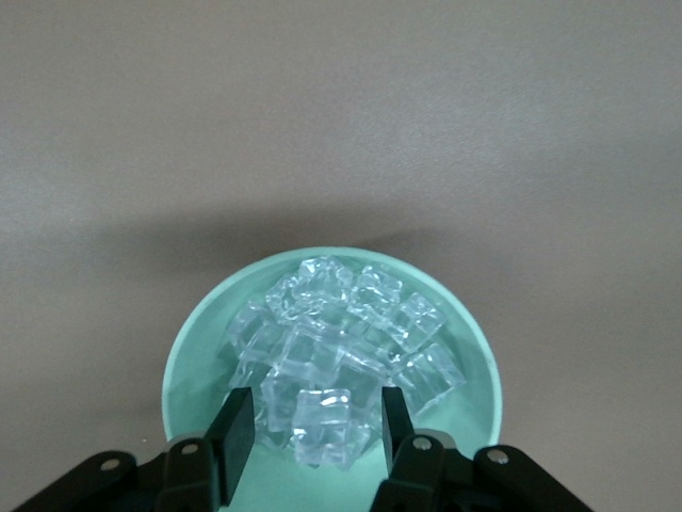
ice visible: Yes
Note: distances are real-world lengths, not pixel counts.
pixel (x=351, y=408) to pixel (x=26, y=331) straight line: 17.9 cm
estimated depth of pixel (x=467, y=198): 20.1 cm
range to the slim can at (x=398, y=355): Slim can not visible
